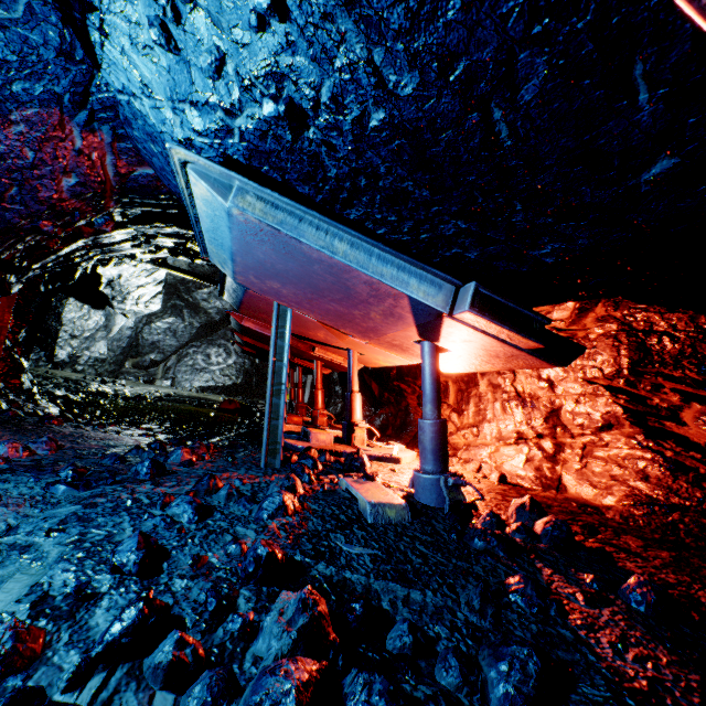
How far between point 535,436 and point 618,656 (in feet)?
12.0

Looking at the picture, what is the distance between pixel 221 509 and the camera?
97.5 inches

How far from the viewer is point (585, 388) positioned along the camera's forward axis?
413 cm

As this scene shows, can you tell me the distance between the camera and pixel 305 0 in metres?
1.21

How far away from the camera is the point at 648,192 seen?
1356mm

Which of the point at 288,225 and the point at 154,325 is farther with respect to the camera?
the point at 154,325

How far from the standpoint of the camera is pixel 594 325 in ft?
12.5

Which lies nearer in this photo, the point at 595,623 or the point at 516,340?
the point at 595,623

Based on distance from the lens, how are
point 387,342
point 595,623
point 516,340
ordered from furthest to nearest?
1. point 387,342
2. point 516,340
3. point 595,623

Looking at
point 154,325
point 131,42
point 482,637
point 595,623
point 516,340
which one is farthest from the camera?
point 154,325

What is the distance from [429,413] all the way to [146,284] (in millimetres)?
11981

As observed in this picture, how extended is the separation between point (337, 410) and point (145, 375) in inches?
384

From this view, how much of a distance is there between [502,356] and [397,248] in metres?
1.32

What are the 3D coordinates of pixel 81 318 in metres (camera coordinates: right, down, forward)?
(-10.42, -1.33, 13.52)

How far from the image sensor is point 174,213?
5652 millimetres

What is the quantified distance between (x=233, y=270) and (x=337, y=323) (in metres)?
1.12

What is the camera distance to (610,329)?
3670mm

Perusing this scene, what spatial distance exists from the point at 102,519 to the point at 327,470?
207 cm

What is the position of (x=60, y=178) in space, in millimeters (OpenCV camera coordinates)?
(-2863, -1709, 3451)

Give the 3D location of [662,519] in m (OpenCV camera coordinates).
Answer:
(2.87, 1.54, 3.27)

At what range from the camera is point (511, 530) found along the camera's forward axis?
2.56 m

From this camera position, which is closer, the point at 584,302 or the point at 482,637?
the point at 482,637

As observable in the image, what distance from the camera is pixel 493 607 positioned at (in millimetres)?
1688
